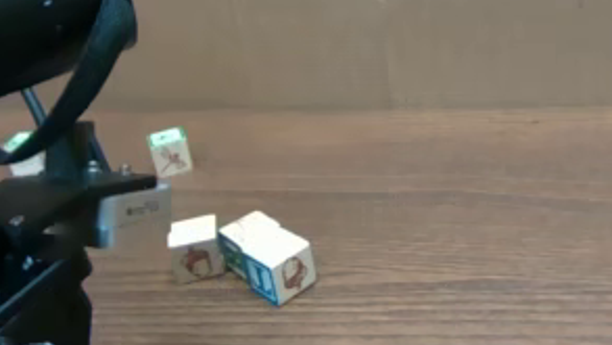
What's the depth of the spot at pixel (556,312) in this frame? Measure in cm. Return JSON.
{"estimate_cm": 37}

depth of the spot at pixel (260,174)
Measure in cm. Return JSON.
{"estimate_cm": 57}

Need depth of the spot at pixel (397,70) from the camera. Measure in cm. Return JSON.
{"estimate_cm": 63}

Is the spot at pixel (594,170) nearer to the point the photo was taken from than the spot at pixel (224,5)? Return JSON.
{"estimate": true}

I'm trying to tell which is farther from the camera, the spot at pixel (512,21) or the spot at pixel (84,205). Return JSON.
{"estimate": "spot at pixel (512,21)"}

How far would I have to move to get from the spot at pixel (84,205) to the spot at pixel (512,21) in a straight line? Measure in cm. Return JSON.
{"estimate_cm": 41}

